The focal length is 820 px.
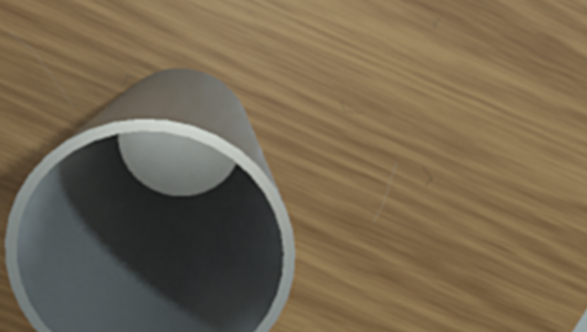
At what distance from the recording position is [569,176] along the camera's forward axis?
1.103 feet

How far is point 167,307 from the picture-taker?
259mm

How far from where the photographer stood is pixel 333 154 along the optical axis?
32.7cm

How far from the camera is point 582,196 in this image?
340 millimetres
